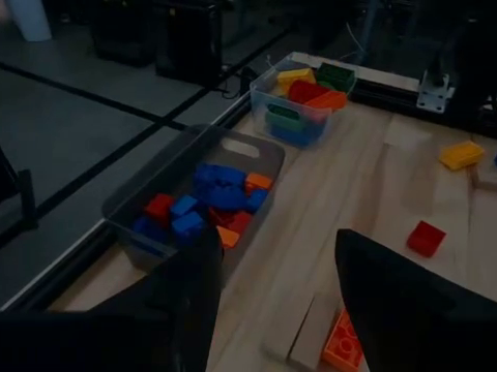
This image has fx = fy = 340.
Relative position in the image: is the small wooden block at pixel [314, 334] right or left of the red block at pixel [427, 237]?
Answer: Left.
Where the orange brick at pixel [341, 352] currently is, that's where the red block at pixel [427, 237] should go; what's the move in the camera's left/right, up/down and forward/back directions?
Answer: Left: 12.9 centimeters, down: 8.9 centimeters, back: 10.1 centimeters.
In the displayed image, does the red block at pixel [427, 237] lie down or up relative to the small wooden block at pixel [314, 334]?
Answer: Up.
